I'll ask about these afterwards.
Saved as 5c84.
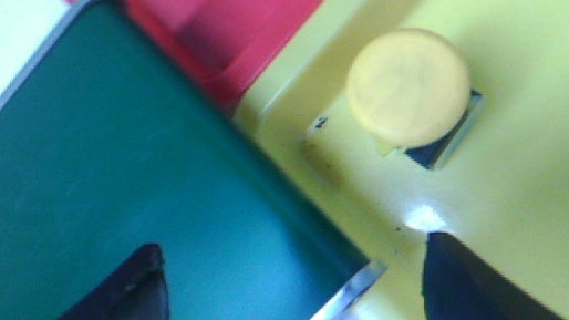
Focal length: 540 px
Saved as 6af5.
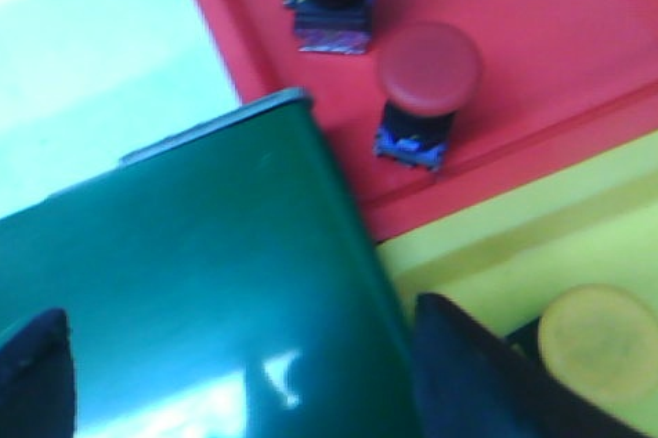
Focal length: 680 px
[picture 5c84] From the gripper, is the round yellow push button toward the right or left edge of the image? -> Right.
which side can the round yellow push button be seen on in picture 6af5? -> Right.
